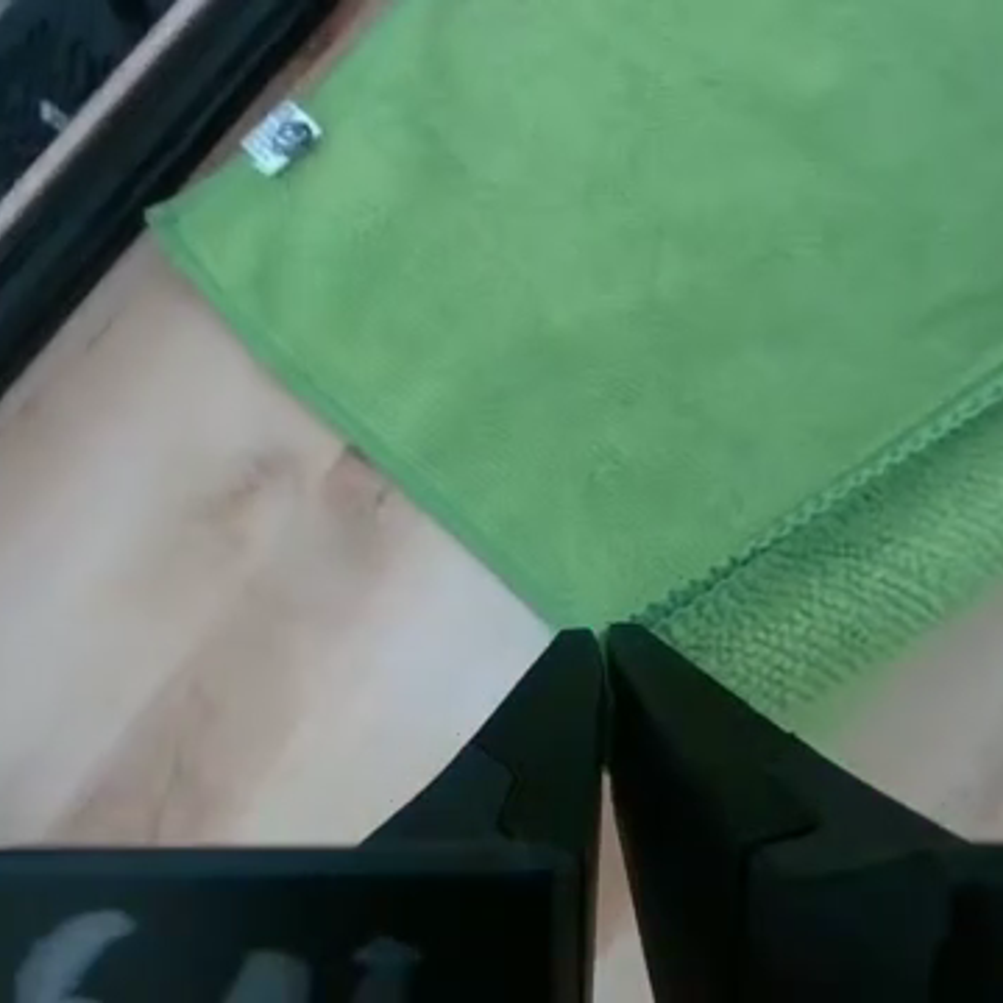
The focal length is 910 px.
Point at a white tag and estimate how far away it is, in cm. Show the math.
Location: (285, 135)
Opposite edges: (255, 166), (306, 115)
Size in pixels = sqrt((306 - 255)^2 + (166 - 115)^2) = 72 px
Real size: about 2.2 cm
Distance = focal length * real size / size in pixels = 910 * 2.2 / 72 = 27.8 cm
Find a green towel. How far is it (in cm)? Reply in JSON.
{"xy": [767, 291], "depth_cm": 24.2}
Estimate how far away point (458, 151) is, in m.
0.26
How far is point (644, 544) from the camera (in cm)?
23.2
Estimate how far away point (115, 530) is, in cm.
24.9
